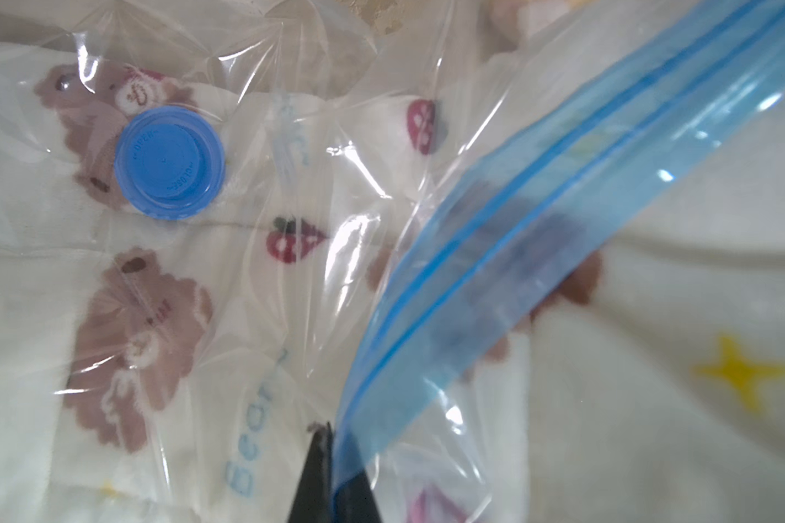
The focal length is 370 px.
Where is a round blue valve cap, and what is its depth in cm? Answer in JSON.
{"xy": [170, 151], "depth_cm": 20.8}
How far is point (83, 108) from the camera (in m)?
0.206
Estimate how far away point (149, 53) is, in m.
0.229
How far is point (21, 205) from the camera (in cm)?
19.1
